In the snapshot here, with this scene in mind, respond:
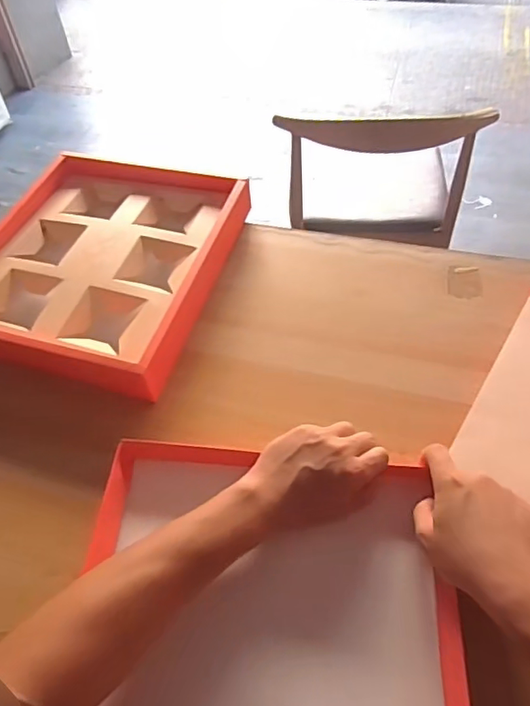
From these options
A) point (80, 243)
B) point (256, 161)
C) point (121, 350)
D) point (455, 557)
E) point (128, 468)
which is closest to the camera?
point (455, 557)

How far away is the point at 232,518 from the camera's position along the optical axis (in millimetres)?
469

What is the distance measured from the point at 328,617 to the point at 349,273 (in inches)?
16.65

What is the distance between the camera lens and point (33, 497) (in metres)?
0.563

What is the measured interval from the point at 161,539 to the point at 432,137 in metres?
0.968

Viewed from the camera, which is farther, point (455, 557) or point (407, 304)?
point (407, 304)

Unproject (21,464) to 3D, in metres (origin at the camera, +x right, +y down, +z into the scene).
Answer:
(-0.272, 0.121, 0.582)

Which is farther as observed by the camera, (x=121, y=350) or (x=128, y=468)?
(x=121, y=350)

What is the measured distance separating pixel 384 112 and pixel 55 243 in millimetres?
2097

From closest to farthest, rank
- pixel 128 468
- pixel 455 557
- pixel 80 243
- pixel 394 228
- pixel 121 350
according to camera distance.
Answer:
pixel 455 557
pixel 128 468
pixel 121 350
pixel 80 243
pixel 394 228

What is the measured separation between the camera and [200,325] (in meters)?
0.682

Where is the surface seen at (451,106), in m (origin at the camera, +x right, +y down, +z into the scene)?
(0.862, -1.155, 2.401)

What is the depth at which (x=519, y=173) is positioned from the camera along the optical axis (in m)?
1.997

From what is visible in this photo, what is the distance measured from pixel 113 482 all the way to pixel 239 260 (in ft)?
1.176

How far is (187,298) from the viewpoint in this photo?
0.649 m

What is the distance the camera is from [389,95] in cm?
255.6

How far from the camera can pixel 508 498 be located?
0.453 m

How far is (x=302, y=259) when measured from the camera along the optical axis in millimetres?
745

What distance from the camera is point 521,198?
195.5 centimetres

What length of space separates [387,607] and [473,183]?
185.6 centimetres

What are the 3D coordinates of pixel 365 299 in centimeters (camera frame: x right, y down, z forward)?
(13.3, -7.5, 70.2)

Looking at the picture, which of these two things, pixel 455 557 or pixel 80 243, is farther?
pixel 80 243

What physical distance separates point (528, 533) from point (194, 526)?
0.271 metres
